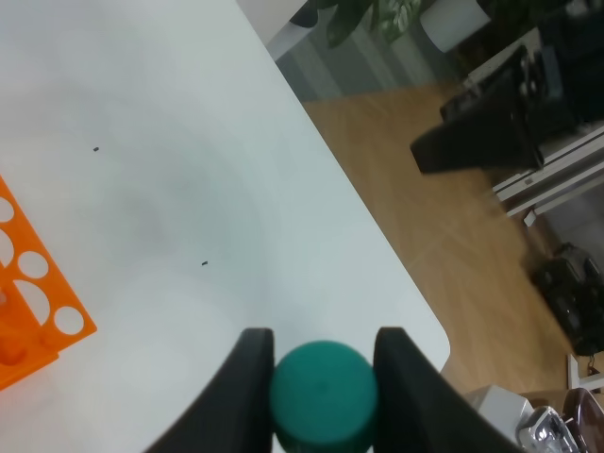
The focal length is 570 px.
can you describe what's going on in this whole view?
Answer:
a black gripper is over a white tabletop with a round teal object between its fingers. an orange rack with round holes sits at the left edge of the table. past the table there's a brown floor, with some dark equipment-like shapes off to the right.
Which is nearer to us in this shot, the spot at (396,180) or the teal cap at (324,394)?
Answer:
the teal cap at (324,394)
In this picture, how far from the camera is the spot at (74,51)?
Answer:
46.7 cm
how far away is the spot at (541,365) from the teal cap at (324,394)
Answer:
321.7 cm
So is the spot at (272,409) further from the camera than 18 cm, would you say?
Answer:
nope
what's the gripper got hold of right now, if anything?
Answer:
a round teal cap-like object
